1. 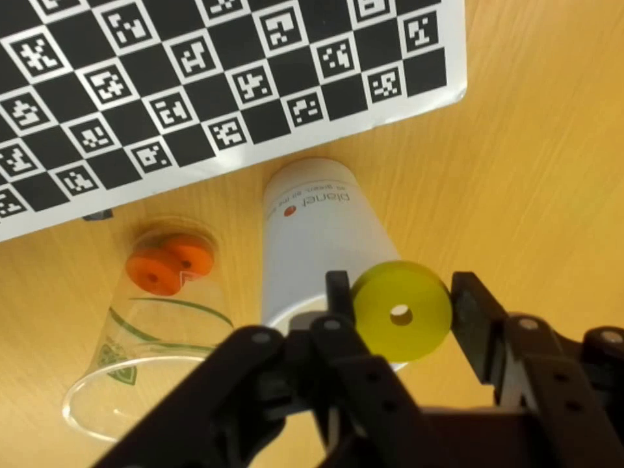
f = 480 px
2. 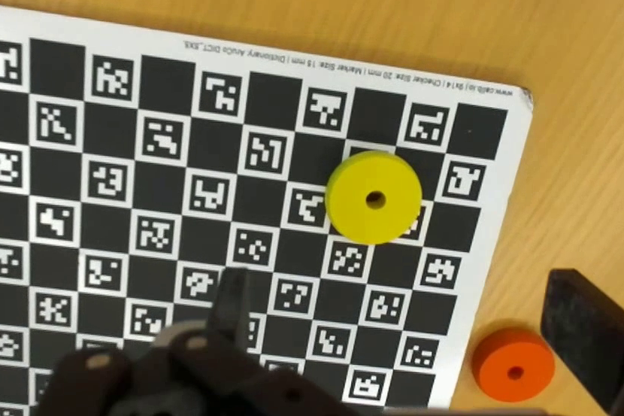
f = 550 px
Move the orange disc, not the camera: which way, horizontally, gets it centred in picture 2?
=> left
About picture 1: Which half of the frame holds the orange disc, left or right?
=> left
